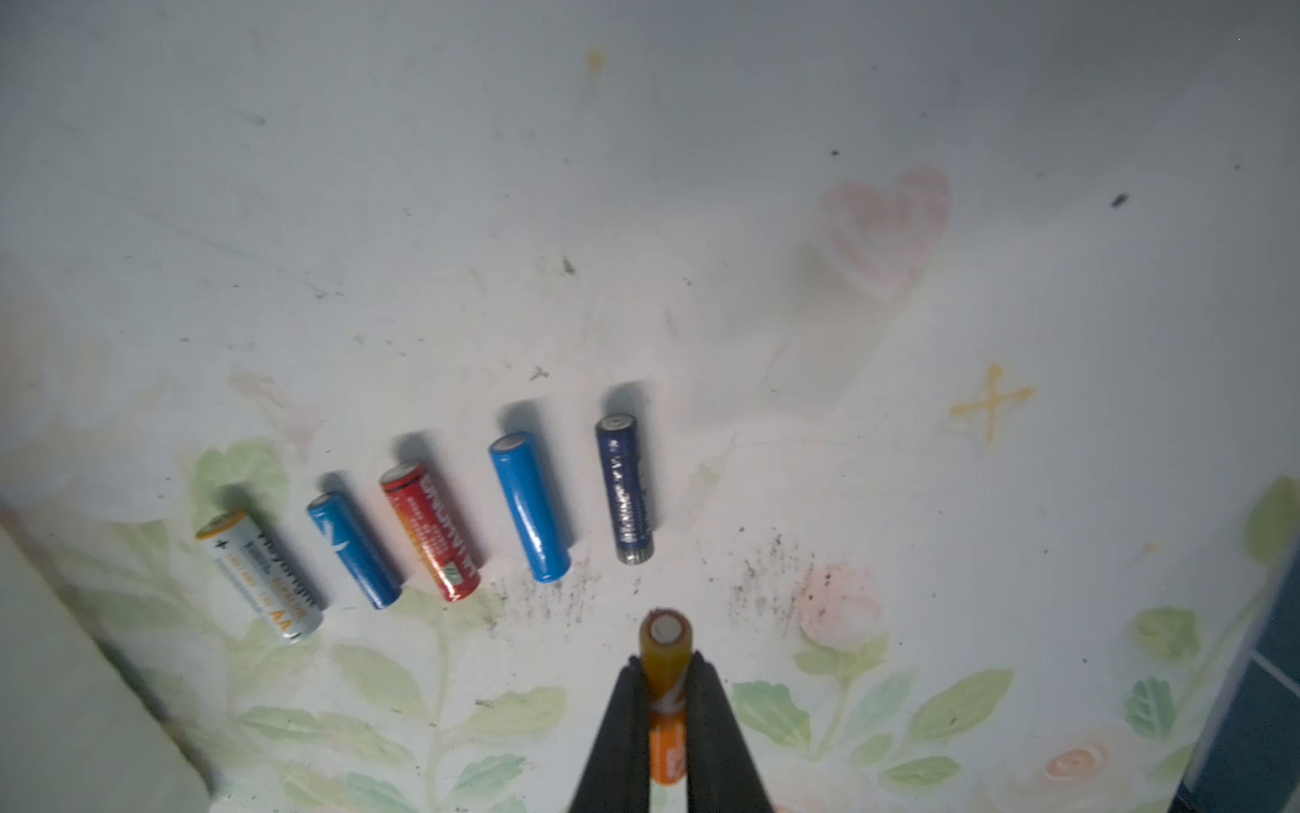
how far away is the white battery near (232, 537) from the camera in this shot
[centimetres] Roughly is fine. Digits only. 15
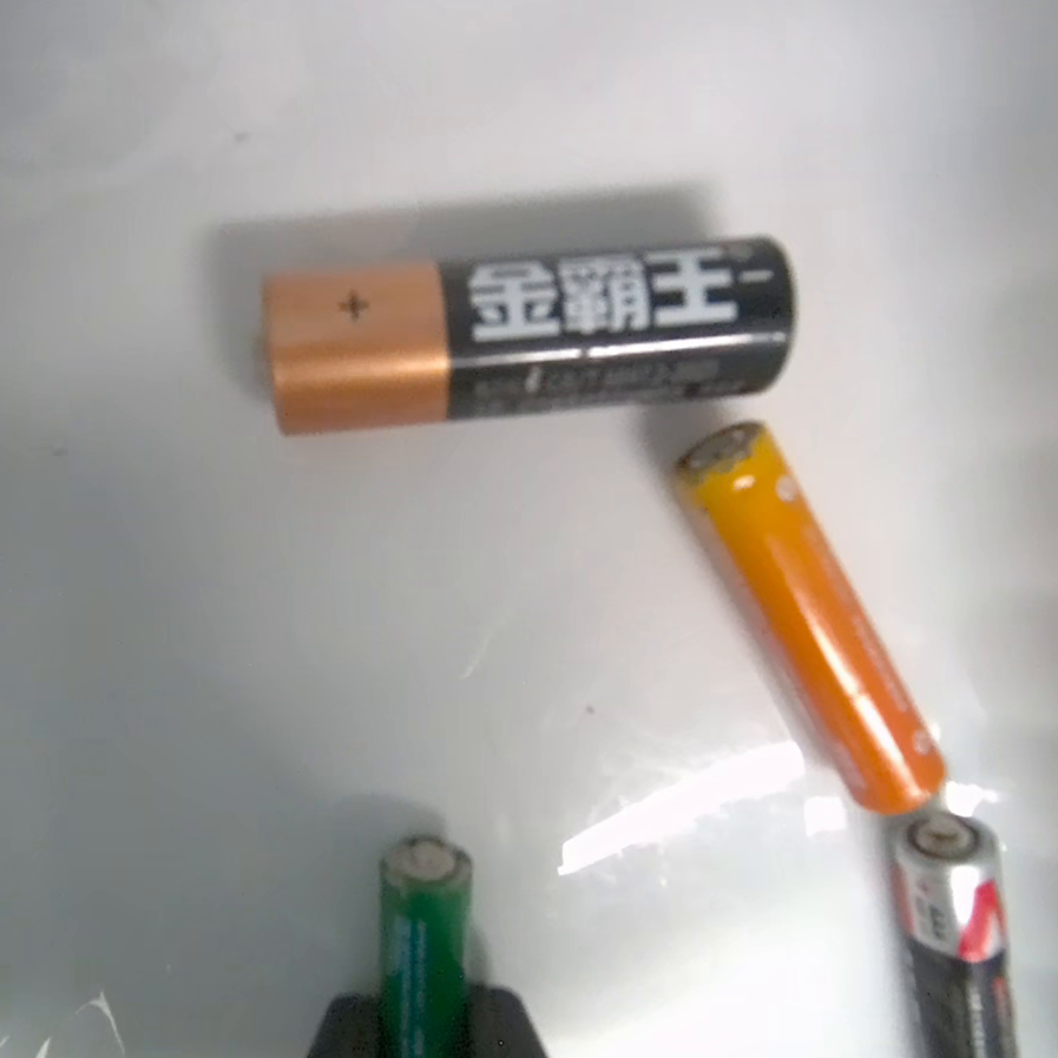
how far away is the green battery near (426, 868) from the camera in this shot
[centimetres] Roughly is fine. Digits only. 8
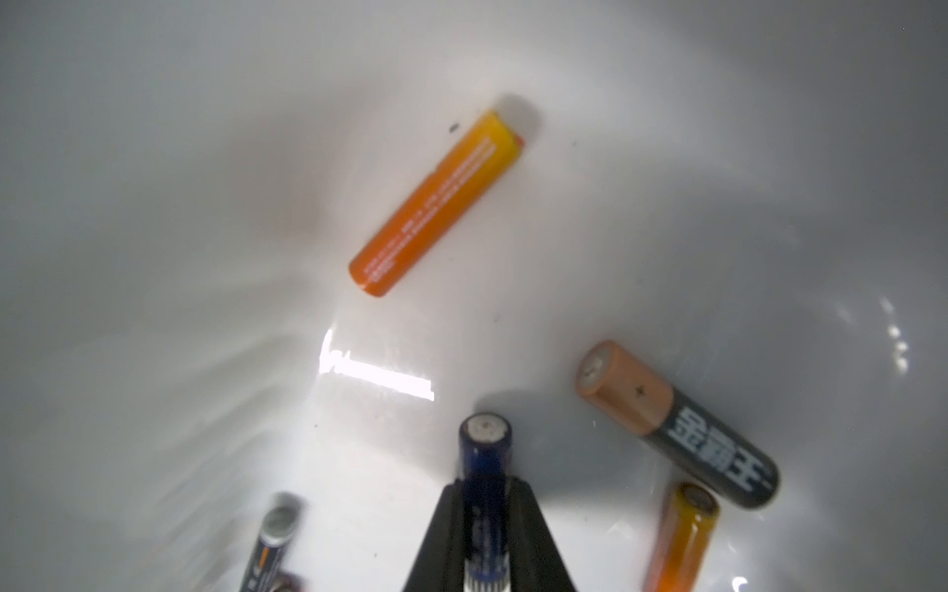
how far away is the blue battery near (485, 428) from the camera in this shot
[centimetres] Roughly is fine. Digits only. 9
